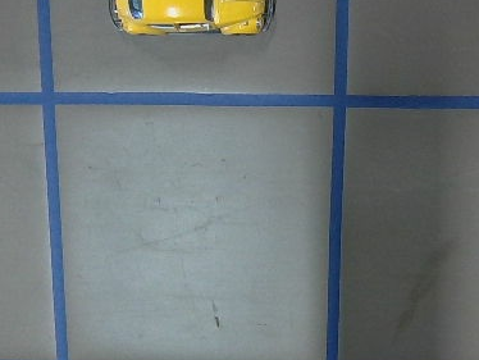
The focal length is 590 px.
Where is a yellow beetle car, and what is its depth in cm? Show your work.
Position in the image: (150, 1)
Endpoints: (109, 3), (273, 1)
Size in pixels = √((273 − 109)² + (3 − 1)²) = 164 px
Real size ≈ 12.7 cm
Distance = focal length × real size ÷ size in pixels = 590 × 12.7 ÷ 164 = 45.7 cm
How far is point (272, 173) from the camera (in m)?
0.50
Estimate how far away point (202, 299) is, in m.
0.52
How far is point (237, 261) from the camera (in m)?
0.52
